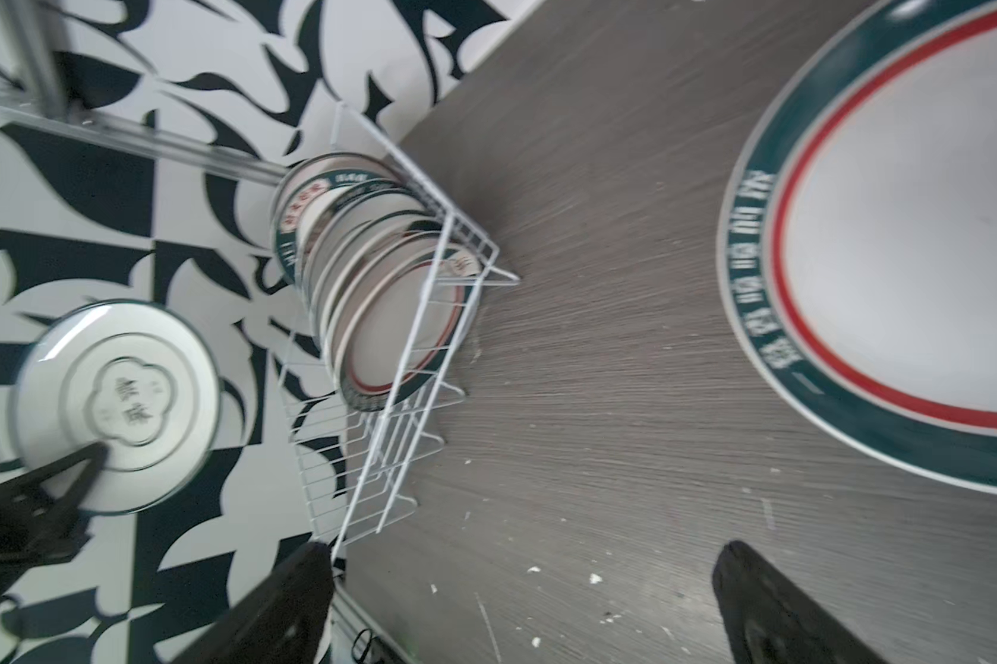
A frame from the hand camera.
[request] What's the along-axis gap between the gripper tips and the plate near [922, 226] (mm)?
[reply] 120 mm
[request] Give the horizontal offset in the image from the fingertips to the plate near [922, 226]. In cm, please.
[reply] right by 17.5 cm
